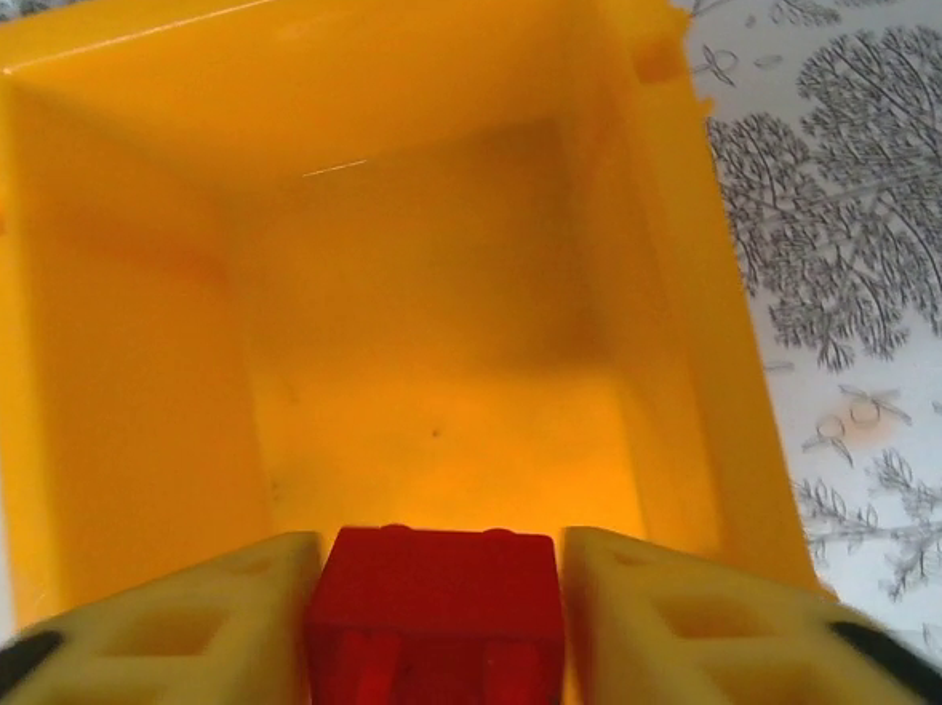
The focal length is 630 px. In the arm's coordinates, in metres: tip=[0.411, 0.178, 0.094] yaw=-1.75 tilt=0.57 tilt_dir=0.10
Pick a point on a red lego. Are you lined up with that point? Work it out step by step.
Red lego: at (421, 617)
Spot straight below the gripper: (442, 558)
Offset right in the image ≈ 0.000 m
Offset up in the image ≈ -0.002 m
Image right, in the arm's axes = (cos(yaw), sin(yaw)) = (cos(-1.75), sin(-1.75)) = (-0.178, -0.984)
Image up, in the arm's axes = (-sin(yaw), cos(yaw)) = (0.984, -0.178)
Move = offset right * image right + offset up * image up = 0.000 * (-0.178, -0.984) + (-0.002) * (0.984, -0.178) = (-0.002, 0.000) m
Goal = tip + move = (0.411, 0.178) + (-0.002, 0.000) = (0.409, 0.178) m
Distance to move = sqrt((-0.002)^2 + 0.000^2) = 0.002 m
Lined up (within 0.02 m)? 0.002 < 0.02, so yes
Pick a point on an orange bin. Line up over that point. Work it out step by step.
Orange bin: at (354, 237)
Spot straight below the gripper: (442, 558)
Offset right in the image ≈ -0.036 m
Offset up in the image ≈ 0.068 m
Image right, in the arm's axes = (cos(yaw), sin(yaw)) = (cos(-1.75), sin(-1.75)) = (-0.178, -0.984)
Image up, in the arm's axes = (-sin(yaw), cos(yaw)) = (0.984, -0.178)
Move = offset right * image right + offset up * image up = -0.036 * (-0.178, -0.984) + 0.068 * (0.984, -0.178) = (0.073, 0.023) m
Goal = tip + move = (0.411, 0.178) + (0.073, 0.023) = (0.484, 0.201) m
Distance to move = sqrt(0.073^2 + 0.023^2) = 0.077 m
Lined up to begin with (within 0.02 m)? 0.077 >= 0.02, so no
